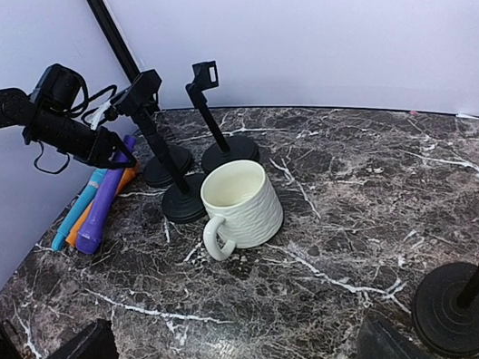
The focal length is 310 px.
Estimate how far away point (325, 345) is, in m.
0.297
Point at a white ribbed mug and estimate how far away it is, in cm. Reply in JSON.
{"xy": [231, 188], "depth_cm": 45.0}
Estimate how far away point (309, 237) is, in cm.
41.0
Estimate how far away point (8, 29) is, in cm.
53.2
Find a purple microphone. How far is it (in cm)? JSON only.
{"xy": [91, 235], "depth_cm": 50.2}
